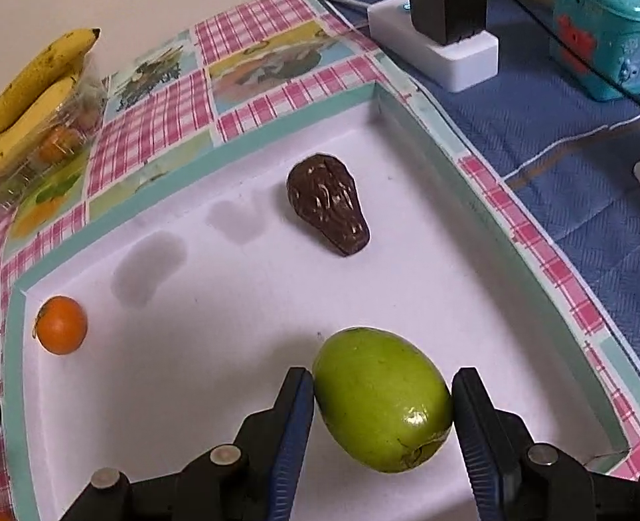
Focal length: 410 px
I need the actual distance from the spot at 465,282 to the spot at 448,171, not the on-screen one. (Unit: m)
0.055 m
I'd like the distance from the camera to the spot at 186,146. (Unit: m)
0.285 m
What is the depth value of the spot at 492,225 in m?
0.166 m
